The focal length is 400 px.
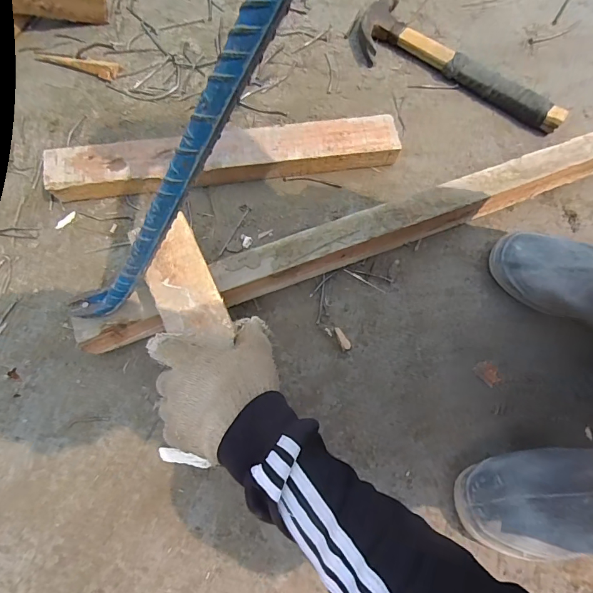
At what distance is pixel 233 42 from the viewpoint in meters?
0.220

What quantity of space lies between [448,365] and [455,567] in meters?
0.281

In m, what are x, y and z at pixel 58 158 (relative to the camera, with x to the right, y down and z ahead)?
(-0.304, -0.176, 0.513)

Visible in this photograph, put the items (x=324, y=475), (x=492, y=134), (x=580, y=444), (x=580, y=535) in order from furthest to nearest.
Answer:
1. (x=492, y=134)
2. (x=580, y=444)
3. (x=580, y=535)
4. (x=324, y=475)

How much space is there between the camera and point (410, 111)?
1.964 ft

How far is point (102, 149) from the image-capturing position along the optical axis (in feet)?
1.704

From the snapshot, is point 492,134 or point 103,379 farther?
point 492,134

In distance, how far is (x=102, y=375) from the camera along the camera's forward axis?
0.480m

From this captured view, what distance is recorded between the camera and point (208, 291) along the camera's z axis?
400 mm

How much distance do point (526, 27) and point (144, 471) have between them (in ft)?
2.817

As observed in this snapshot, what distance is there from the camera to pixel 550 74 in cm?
63.4

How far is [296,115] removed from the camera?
1.936 feet

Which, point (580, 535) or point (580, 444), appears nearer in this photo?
point (580, 535)

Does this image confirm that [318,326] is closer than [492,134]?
Yes

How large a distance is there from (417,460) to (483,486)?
7.3 centimetres

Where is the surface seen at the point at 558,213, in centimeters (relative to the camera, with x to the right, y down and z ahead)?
(37.1, -11.7, 56.9)

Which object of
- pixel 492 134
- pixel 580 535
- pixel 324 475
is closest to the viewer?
pixel 324 475

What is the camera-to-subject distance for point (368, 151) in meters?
0.534

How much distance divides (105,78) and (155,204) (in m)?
0.408

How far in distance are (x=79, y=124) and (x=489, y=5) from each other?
2.224 ft

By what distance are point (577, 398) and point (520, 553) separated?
0.630 ft

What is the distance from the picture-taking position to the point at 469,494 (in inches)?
16.65

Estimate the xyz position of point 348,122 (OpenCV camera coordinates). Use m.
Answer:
(0.071, -0.236, 0.543)
